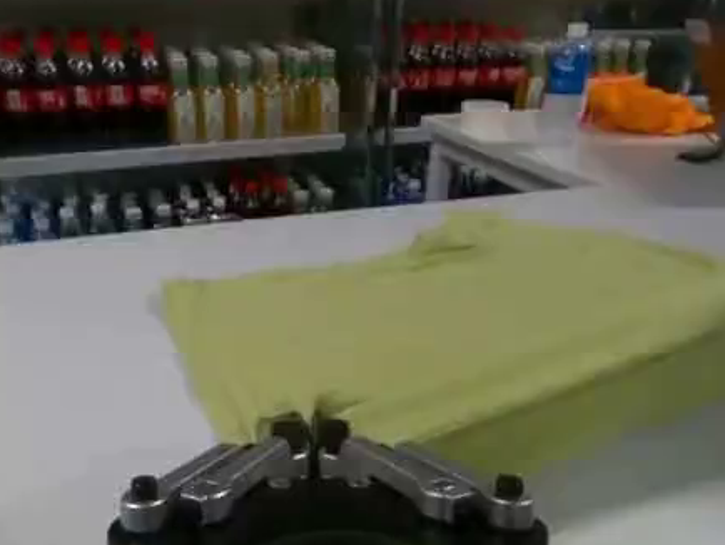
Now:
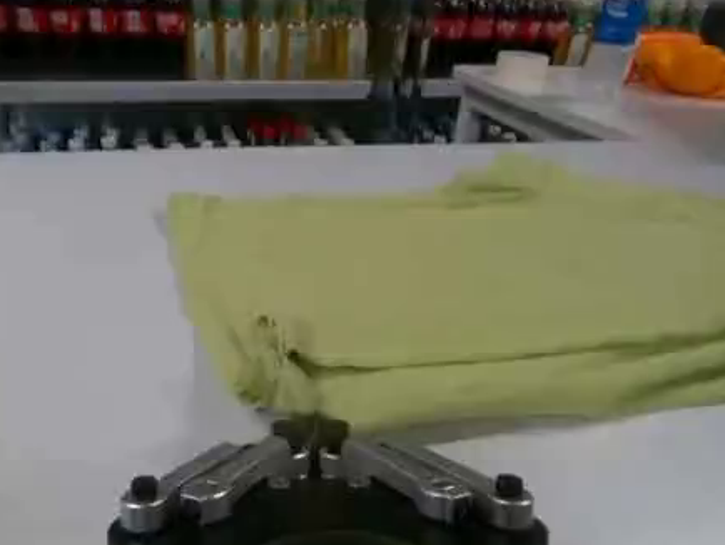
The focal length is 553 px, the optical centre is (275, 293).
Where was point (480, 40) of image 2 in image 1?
[444, 89]
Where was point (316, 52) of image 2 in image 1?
[291, 110]
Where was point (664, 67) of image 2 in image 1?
[613, 109]
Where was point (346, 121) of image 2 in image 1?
[324, 171]
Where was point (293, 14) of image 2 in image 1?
[267, 77]
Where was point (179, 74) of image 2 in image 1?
[164, 140]
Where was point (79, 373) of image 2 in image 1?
[107, 467]
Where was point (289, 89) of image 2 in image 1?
[268, 146]
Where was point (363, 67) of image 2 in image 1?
[336, 120]
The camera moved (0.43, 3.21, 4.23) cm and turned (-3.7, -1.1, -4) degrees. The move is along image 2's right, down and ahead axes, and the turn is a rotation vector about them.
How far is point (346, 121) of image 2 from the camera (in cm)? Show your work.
In image 1: (324, 171)
Lens distortion: small
Corrected for the turn = (324, 171) rotated by (3.7, 1.1, 4) degrees = (345, 137)
Disparity in y = 137 - 121 = 16 px
Pixels from centre = 137 - 293 = -156 px
Depth = (focal length * move down - pixels from centre * move ahead) / disparity = (553 * 3.21 - (-156) * 4.23) / 16 = (1775.13 - (-659.88)) / 16 = 2435.01 / 16 = 152.2 cm
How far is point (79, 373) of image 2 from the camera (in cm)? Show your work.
In image 1: (107, 467)
Lens distortion: small
Corrected for the turn = (107, 467) rotated by (3.7, 1.1, 4) degrees = (111, 416)
Disparity in y = 416 - 373 = 43 px
Pixels from centre = 416 - 293 = 123 px
Depth = (focal length * move down - pixels from centre * move ahead) / disparity = (553 * 3.21 - 123 * 4.23) / 43 = (1775.13 - 520.29) / 43 = 1254.84 / 43 = 29.2 cm
